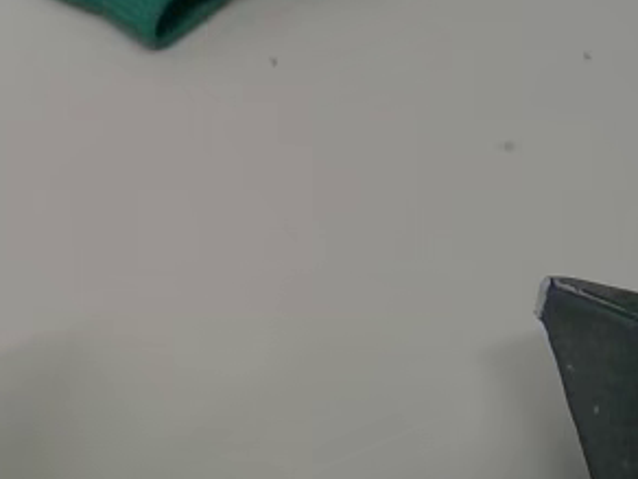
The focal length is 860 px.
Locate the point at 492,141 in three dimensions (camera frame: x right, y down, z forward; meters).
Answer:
(0.031, -0.018, 0.164)

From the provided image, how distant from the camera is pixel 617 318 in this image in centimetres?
9.1

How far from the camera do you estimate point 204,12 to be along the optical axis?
0.610 feet

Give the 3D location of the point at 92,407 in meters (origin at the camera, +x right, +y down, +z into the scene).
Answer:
(-0.031, 0.023, 0.116)

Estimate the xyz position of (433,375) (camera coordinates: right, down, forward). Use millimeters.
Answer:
(16, 19, 126)

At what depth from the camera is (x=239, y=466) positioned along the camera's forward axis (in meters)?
0.115

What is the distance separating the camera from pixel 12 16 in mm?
182

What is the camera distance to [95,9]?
0.182m

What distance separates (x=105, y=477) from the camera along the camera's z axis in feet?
0.361

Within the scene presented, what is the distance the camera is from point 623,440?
0.296 feet

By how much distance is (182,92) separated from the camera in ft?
0.555

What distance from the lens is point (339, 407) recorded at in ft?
0.399
